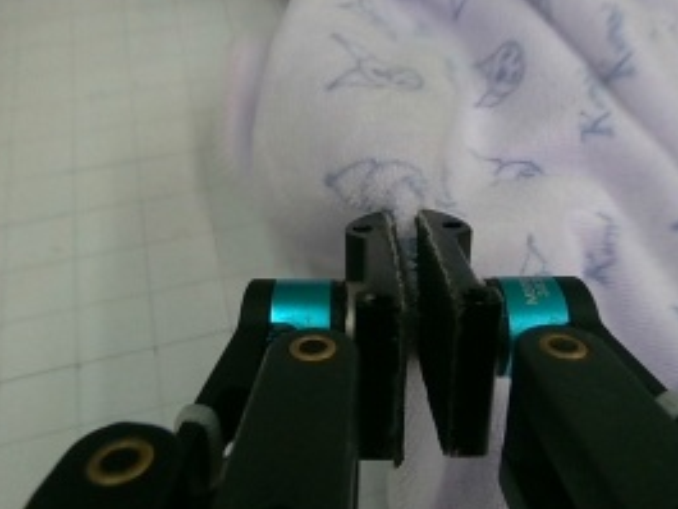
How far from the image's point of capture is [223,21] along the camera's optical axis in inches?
10.15

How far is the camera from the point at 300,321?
0.282 ft

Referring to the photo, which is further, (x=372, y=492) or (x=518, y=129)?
(x=518, y=129)

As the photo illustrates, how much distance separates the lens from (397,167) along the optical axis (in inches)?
5.71

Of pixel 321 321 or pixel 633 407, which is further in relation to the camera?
pixel 321 321

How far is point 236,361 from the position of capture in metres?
0.079

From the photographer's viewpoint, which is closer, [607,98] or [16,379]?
[16,379]

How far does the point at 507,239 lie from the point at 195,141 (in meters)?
0.125

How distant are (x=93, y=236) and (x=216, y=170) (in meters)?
0.050

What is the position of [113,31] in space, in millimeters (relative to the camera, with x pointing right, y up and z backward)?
(-103, 102, -251)

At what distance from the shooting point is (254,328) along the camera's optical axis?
84mm

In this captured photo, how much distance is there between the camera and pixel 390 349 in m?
0.084

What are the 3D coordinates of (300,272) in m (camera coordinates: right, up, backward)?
(-0.013, -0.006, -0.189)

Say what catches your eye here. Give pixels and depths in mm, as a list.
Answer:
- cloth (599, 98): 203 mm

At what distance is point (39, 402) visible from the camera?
6.46 inches

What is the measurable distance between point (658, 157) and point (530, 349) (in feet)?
0.517

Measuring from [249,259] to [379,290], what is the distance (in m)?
0.112

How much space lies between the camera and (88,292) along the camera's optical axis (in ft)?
0.600
